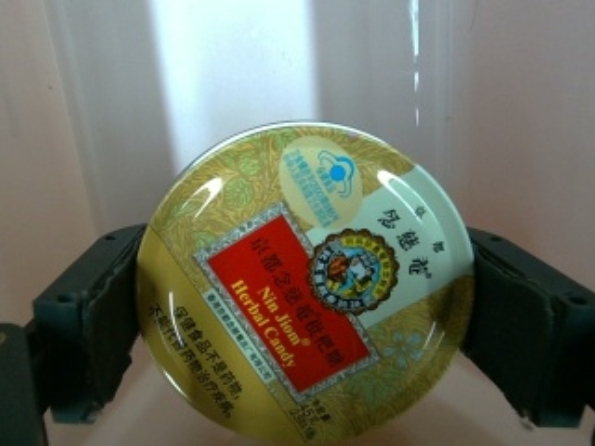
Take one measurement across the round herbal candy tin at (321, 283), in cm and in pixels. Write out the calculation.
Physical span: about 5.9 cm
Endpoints: (138, 283), (471, 283)
Span in pixels = 471 - 138 = 333 px
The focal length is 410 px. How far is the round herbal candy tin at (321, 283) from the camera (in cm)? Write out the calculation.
Distance = focal length * physical span / span in pixels = 410 * 5.9 / 333 = 7.3 cm
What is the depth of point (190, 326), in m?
0.07
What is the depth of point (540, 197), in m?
0.17
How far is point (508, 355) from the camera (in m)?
0.07
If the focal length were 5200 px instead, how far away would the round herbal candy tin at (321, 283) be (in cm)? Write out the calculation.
Distance = focal length * physical span / span in pixels = 5200 * 5.9 / 333 = 92.1 cm
